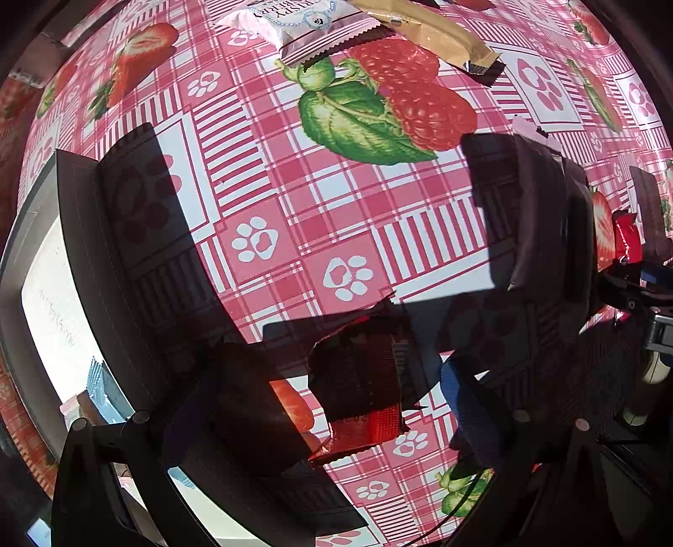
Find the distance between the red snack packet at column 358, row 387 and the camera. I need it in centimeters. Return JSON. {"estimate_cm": 8.4}
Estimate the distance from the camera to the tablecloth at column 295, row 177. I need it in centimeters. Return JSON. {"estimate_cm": 9.8}
